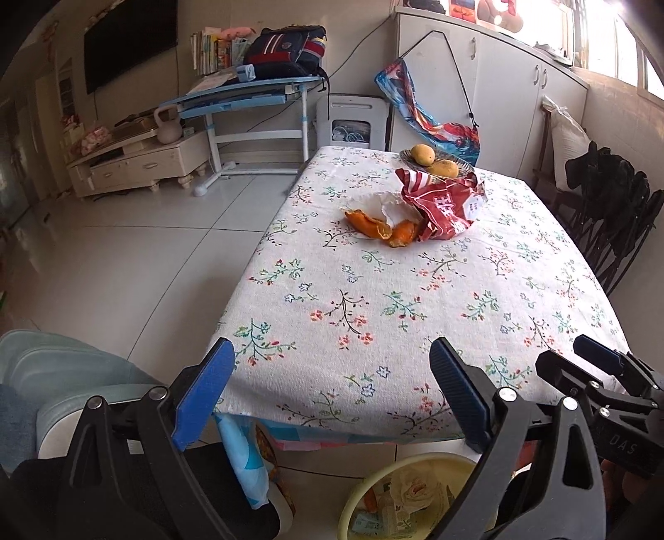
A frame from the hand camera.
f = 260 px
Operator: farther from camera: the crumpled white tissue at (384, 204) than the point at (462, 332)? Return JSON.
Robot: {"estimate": true}
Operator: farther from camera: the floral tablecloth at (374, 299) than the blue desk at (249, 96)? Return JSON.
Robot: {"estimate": false}
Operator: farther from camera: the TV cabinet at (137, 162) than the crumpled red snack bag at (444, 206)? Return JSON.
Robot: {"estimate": true}
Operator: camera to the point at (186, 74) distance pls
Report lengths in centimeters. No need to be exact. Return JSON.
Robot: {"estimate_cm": 112}
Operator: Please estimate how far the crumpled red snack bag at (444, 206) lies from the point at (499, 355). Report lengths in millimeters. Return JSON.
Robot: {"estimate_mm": 187}
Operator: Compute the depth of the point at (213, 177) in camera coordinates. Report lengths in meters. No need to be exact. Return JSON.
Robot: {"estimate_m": 1.38}
